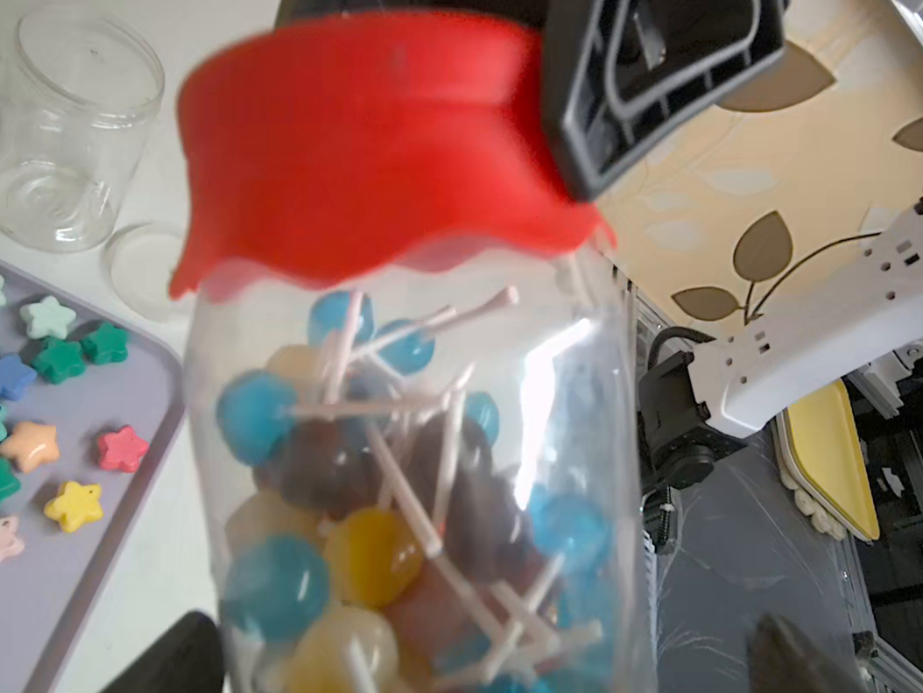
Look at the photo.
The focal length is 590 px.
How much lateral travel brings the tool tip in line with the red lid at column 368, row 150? left by 0.016 meters
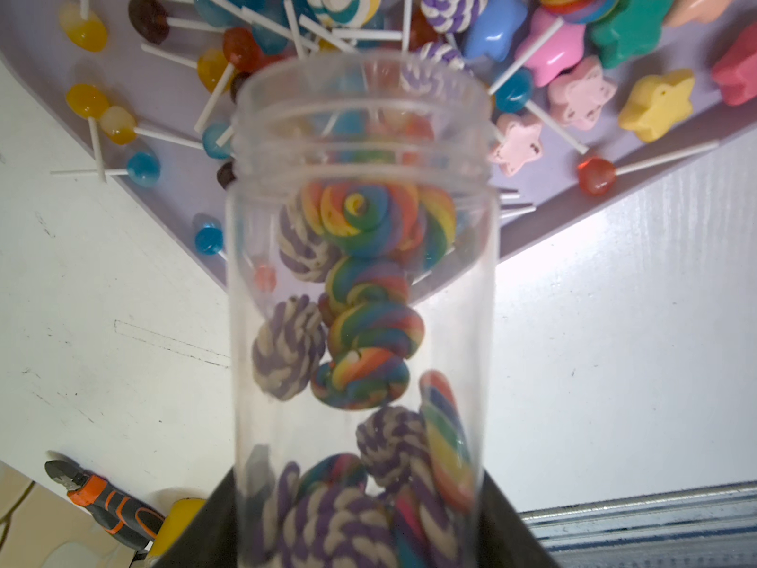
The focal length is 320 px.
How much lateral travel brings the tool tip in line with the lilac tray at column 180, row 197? left by 0.096 meters
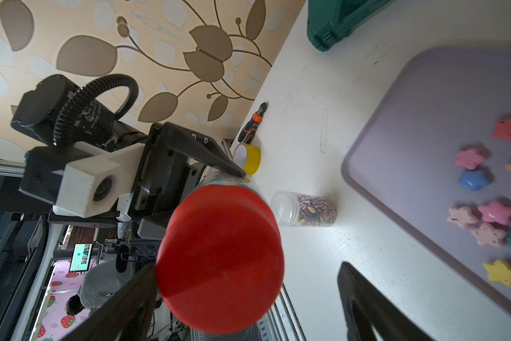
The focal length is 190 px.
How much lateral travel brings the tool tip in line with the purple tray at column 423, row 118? right by 0.253 meters
